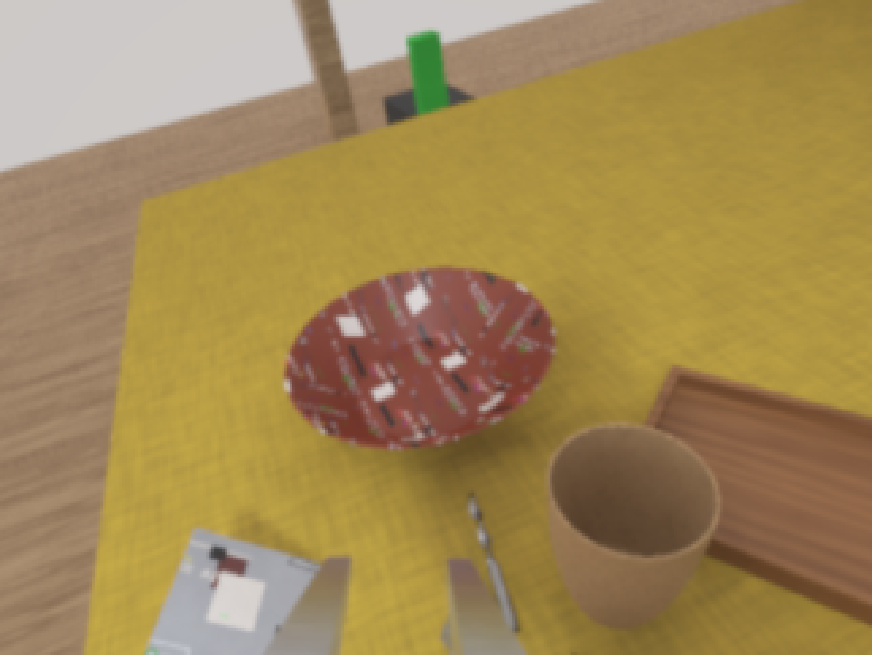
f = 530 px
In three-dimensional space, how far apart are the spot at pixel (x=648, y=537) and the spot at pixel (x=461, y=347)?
8 inches
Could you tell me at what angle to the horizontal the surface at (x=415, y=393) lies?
0 degrees
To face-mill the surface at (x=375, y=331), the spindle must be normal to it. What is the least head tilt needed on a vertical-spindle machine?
46 degrees
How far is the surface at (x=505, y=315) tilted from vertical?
44 degrees
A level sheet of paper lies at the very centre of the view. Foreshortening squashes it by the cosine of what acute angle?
52 degrees
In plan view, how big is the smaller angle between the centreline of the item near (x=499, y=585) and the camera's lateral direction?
78 degrees
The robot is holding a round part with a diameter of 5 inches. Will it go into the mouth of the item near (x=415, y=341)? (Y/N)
Y
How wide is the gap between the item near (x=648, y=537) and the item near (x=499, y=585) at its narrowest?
1 inch
